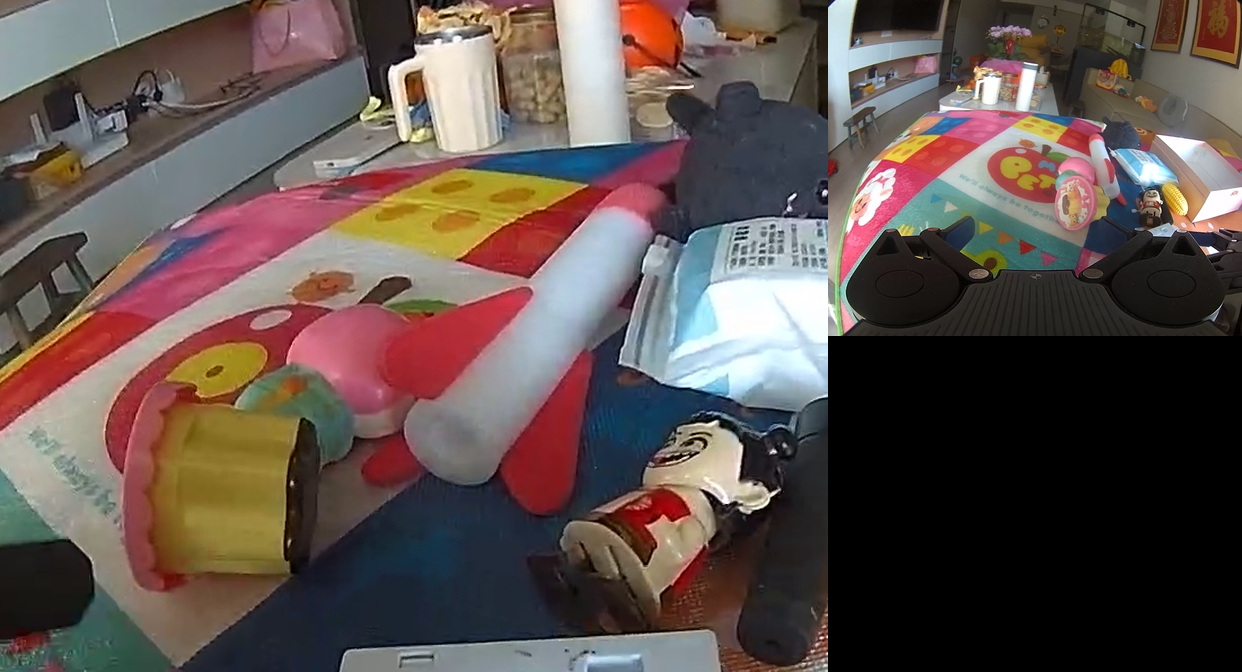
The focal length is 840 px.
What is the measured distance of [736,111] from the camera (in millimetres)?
280

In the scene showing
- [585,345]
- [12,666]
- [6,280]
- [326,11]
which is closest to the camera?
[12,666]

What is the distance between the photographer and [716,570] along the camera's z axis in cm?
18.4

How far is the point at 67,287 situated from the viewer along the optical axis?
178.7 cm

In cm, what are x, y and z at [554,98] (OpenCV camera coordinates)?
(15.5, -28.4, 96.2)

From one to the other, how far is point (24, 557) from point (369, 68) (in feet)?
10.120

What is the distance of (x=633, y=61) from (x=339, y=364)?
0.887 meters

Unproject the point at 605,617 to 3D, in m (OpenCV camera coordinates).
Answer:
(0.040, 0.058, 0.166)

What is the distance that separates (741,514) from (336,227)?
298mm

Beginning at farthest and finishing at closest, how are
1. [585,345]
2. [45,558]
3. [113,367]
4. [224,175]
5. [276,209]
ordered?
[224,175] > [276,209] > [113,367] > [585,345] > [45,558]

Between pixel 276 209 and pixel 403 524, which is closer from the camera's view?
pixel 403 524

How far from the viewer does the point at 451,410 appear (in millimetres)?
224

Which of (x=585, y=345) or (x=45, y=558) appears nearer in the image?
(x=45, y=558)

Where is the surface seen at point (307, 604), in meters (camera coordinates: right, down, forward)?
(-0.028, 0.067, 0.206)

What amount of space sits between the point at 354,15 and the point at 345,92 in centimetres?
31.3

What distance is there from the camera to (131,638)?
0.689 ft

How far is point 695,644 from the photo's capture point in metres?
0.130

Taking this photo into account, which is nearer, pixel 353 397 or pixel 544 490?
pixel 544 490

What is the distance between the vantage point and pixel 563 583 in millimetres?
174

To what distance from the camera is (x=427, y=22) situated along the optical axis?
113.5 cm

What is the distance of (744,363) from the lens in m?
0.217

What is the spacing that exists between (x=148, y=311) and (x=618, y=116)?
0.581m

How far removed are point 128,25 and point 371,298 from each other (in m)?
2.080
